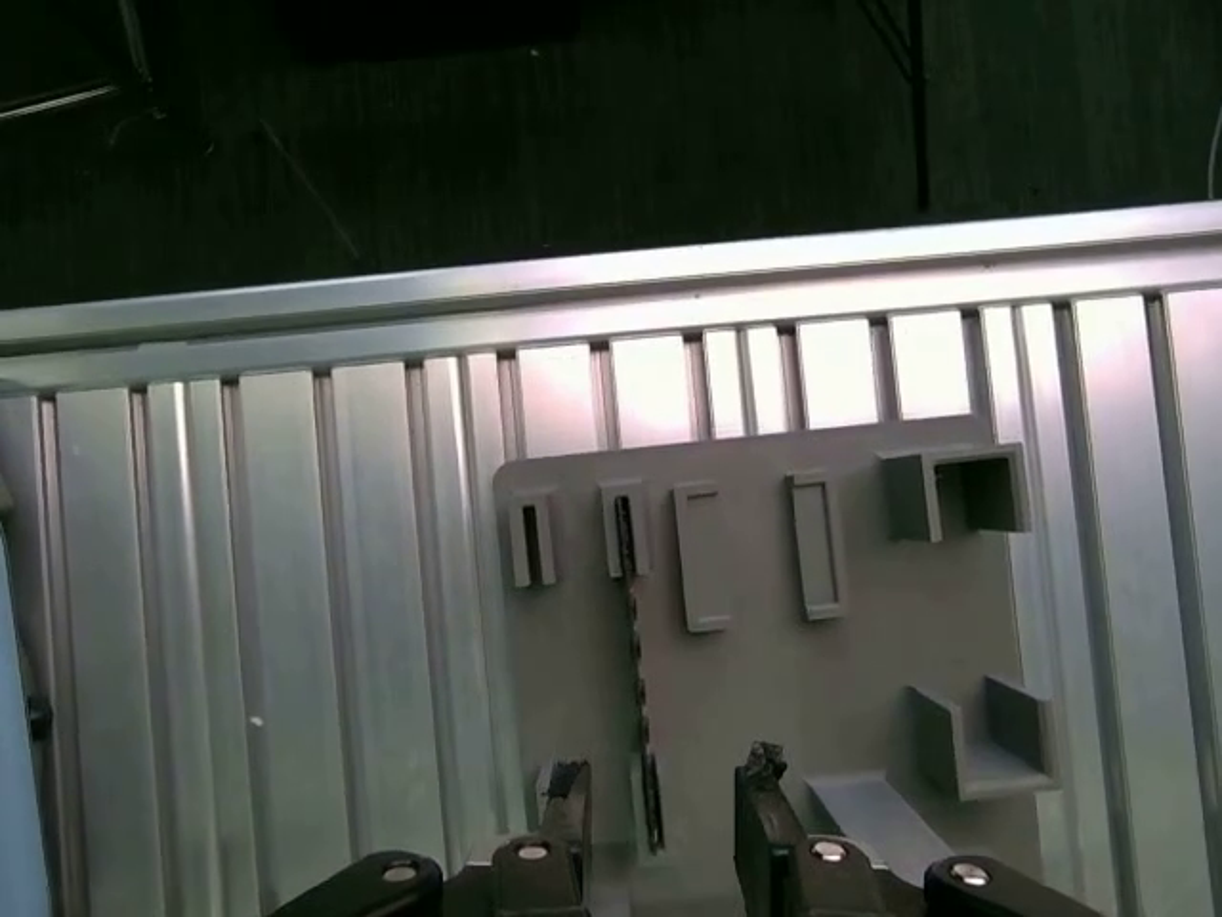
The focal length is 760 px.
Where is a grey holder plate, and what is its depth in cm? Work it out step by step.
Location: (795, 621)
Edges: (516, 697), (1016, 647)
Size in pixels = sqrt((1016 - 516)**2 + (697 - 647)**2) = 502 px
Physical size ~ 20.6 cm
Distance = focal length * physical size / size in pixels = 760 * 20.6 / 502 = 31.2 cm
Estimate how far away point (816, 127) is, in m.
1.134
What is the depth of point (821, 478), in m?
0.301
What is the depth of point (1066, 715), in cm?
31.5
